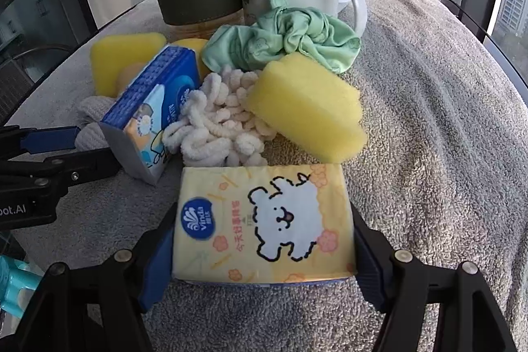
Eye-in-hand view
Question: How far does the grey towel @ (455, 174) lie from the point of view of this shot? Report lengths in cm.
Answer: 12.8 cm.

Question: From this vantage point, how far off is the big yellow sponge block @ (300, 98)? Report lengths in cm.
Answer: 11.7 cm.

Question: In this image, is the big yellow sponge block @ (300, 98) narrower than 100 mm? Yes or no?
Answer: Yes.

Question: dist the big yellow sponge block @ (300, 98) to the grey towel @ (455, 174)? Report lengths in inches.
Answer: 4.6 in.

